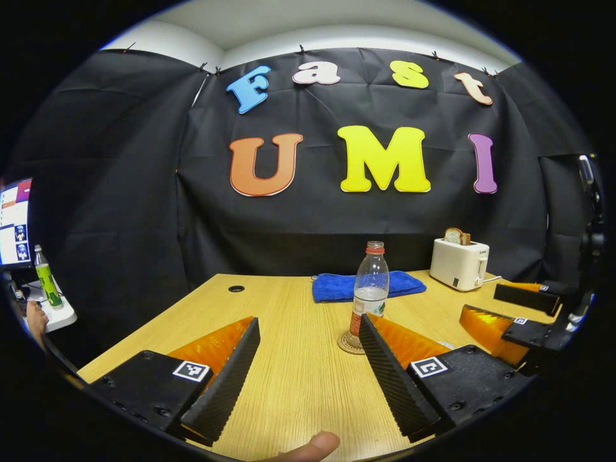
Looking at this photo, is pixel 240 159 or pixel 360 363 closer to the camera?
pixel 360 363

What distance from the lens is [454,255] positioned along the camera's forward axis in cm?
50.0

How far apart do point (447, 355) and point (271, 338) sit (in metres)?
0.340

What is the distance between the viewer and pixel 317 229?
67.4 centimetres

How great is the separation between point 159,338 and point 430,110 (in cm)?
116.3

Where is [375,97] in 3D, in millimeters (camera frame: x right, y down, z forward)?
(269, -614, 618)

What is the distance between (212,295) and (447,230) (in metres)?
0.786

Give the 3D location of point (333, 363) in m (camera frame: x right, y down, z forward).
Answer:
(0.040, 0.236, 0.254)

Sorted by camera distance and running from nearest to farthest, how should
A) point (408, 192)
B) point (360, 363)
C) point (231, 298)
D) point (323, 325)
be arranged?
point (360, 363) → point (323, 325) → point (231, 298) → point (408, 192)

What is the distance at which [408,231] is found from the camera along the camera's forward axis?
64.7cm

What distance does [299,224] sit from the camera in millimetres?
680

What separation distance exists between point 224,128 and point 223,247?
55.6cm

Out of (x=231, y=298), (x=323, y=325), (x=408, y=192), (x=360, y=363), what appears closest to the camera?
(x=360, y=363)

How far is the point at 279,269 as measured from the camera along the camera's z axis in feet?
2.351

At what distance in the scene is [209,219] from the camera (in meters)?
0.712

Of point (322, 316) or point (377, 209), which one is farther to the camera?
point (377, 209)

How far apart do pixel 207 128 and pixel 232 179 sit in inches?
12.47

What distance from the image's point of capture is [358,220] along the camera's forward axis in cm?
65.9

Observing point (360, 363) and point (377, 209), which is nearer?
point (360, 363)

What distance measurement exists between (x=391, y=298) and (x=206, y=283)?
0.577 metres

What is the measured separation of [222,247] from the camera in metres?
0.731

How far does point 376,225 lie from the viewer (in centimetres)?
65.5

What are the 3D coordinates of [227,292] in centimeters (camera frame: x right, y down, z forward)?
(-23.8, 20.4, 54.1)
